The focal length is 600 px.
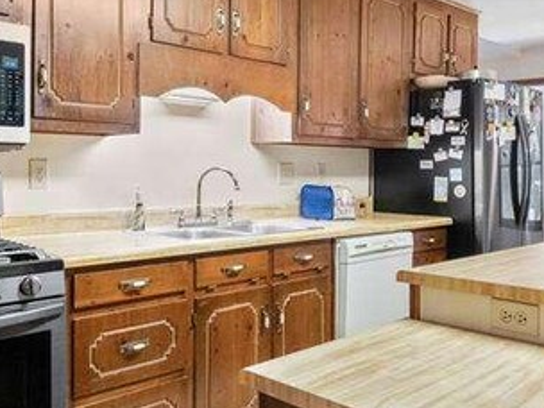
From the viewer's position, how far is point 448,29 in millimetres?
4248

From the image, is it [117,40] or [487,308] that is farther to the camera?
[117,40]

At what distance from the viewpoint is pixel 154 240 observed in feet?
8.19

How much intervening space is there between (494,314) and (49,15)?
1.84 m

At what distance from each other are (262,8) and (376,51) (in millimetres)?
996

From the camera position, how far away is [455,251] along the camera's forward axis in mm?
3737

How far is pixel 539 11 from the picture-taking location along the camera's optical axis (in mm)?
4533

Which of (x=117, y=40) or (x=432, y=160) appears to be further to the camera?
(x=432, y=160)

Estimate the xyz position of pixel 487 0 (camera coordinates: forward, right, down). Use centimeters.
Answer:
(425, 153, -145)

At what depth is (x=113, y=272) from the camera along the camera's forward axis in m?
2.13

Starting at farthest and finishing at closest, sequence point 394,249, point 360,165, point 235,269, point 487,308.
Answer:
point 360,165 > point 394,249 > point 235,269 > point 487,308

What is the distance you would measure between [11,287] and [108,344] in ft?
1.54

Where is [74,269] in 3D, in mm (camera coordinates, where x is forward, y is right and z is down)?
(2009, -666, 217)

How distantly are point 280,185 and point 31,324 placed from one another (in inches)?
78.6

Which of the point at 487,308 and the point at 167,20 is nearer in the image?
the point at 487,308

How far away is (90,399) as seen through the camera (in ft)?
6.90

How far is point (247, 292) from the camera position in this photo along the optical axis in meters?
2.61

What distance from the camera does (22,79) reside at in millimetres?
2063

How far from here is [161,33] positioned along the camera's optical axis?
8.40ft

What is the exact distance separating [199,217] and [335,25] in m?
1.35

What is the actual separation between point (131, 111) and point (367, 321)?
1.61m

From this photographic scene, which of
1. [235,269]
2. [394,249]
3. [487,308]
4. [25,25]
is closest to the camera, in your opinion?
[487,308]

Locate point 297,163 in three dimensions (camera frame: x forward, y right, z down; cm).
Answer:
(370, 16, -25)
